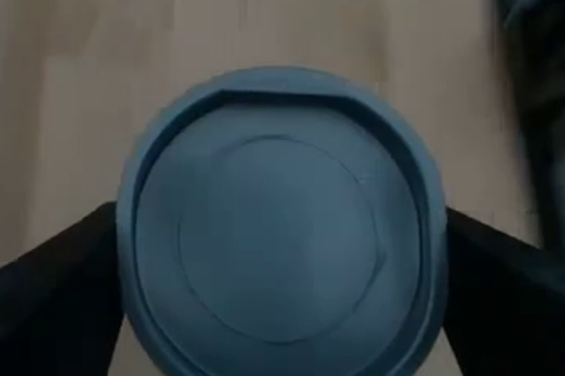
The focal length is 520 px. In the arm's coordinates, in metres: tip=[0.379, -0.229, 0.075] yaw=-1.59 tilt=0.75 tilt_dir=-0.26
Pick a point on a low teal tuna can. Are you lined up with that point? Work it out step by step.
Low teal tuna can: at (277, 245)
Spot straight below the gripper: (288, 235)
Gap right in the picture ≈ -0.005 m
Gap up in the picture ≈ -0.003 m
Picture right, in the arm's axes = (cos(yaw), sin(yaw)) = (cos(-1.59), sin(-1.59)) = (-0.019, -1.000)
Picture up, in the arm's axes = (-sin(yaw), cos(yaw)) = (1.000, -0.019)
Move = gap right * picture right + gap up * picture up = -0.005 * (-0.019, -1.000) + (-0.003) * (1.000, -0.019) = (-0.003, 0.005) m
New position = tip + move = (0.379, -0.229) + (-0.003, 0.005) = (0.376, -0.224) m
Length of the move = sqrt((-0.003)^2 + 0.005^2) = 0.006 m
Lined up (within 0.02 m)? 0.006 < 0.02, so yes
